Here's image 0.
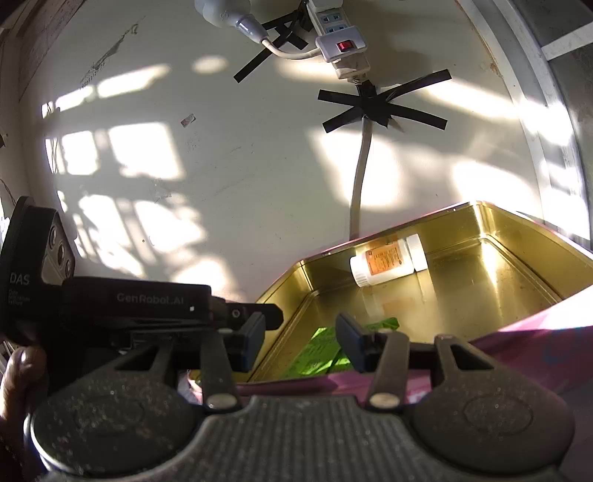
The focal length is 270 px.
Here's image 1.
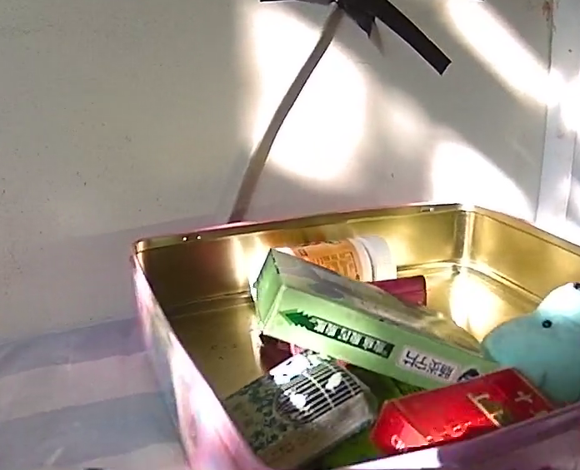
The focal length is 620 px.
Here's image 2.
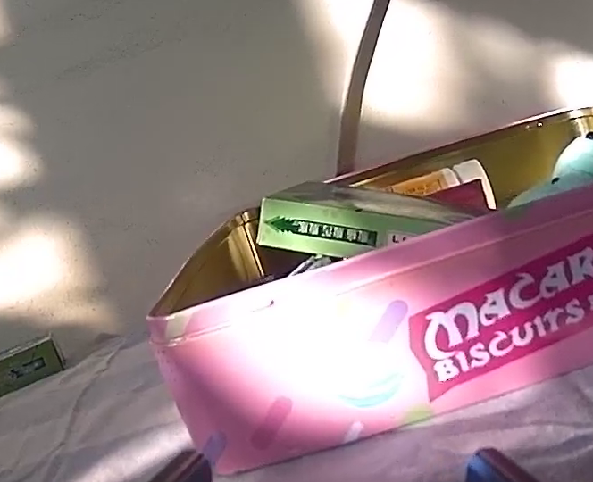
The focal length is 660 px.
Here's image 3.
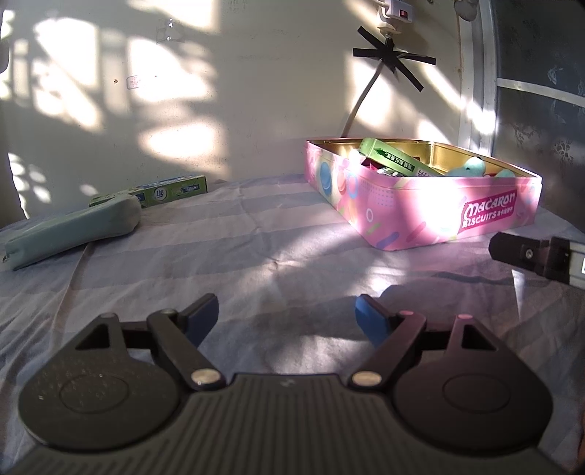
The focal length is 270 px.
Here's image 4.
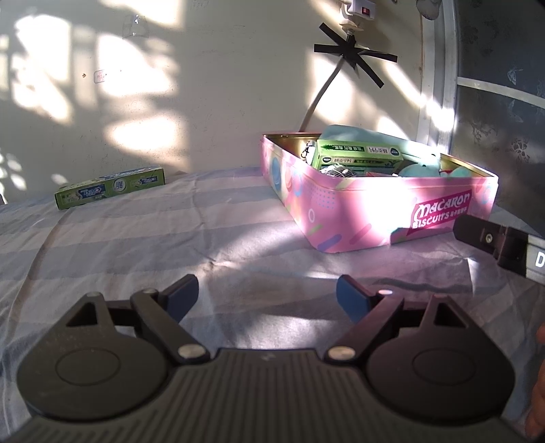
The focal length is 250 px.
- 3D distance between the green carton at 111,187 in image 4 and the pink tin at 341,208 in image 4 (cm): 36
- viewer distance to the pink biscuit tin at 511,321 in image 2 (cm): 24
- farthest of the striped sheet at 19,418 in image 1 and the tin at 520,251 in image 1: tin
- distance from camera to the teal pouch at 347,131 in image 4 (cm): 37
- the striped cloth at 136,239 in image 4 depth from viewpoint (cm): 25
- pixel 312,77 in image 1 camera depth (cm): 51
